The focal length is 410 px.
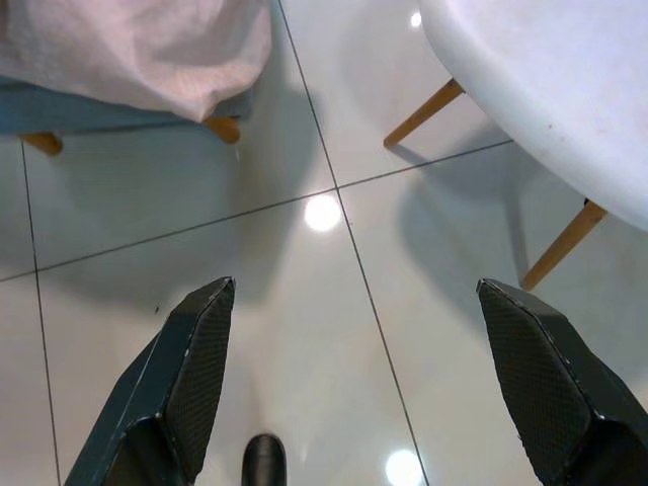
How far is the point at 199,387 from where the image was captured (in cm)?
8.0

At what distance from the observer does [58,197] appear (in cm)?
87.5

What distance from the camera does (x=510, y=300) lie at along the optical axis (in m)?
0.096

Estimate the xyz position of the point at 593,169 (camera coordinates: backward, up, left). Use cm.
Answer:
(-39.8, 6.7, -25.9)

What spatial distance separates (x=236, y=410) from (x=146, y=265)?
34.1cm

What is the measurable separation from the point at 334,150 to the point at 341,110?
9.7cm

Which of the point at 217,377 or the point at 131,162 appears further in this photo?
the point at 131,162

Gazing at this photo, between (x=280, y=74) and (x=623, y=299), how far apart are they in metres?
0.859

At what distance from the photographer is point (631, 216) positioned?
15.28 inches

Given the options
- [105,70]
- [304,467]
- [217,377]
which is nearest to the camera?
[217,377]

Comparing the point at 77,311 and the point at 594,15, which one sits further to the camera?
the point at 77,311

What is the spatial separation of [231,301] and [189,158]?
0.849 metres

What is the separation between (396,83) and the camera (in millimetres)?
930

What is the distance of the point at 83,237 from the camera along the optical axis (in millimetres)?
855

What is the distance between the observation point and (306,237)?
33.02 inches

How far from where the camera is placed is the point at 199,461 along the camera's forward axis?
8.3cm

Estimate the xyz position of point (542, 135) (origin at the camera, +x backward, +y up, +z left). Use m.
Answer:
(-0.417, 0.105, -0.219)

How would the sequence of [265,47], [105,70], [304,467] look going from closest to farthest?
[105,70] < [265,47] < [304,467]

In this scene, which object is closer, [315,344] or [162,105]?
[162,105]

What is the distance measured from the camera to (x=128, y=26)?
0.379 metres

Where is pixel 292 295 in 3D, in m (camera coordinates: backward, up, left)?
(-0.806, -0.110, 0.064)

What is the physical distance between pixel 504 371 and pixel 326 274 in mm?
722

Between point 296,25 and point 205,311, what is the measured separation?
1.027 meters
